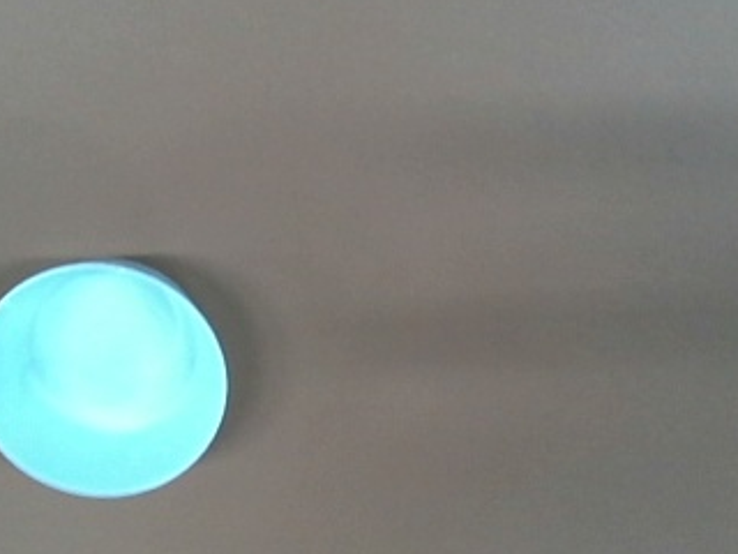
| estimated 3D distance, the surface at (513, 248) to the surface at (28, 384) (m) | 0.255 |
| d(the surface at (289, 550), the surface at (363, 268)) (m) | 0.172 |
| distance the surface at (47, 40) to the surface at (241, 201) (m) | 0.115 |
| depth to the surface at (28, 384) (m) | 0.439 |
